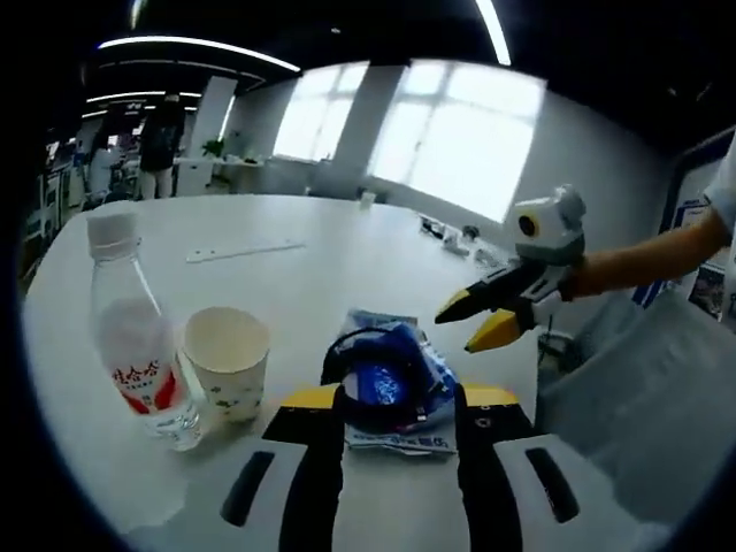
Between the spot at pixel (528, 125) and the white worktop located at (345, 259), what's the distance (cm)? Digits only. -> 241.4
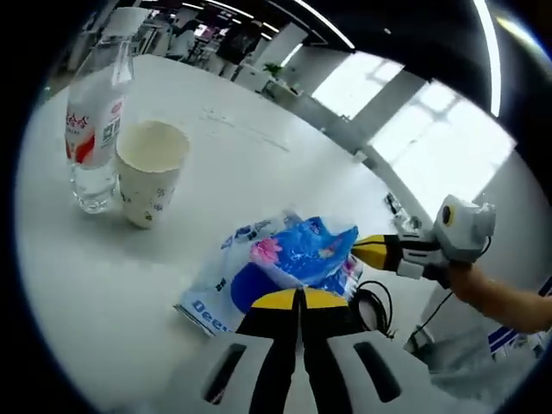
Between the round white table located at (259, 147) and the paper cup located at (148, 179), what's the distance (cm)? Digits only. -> 33.3
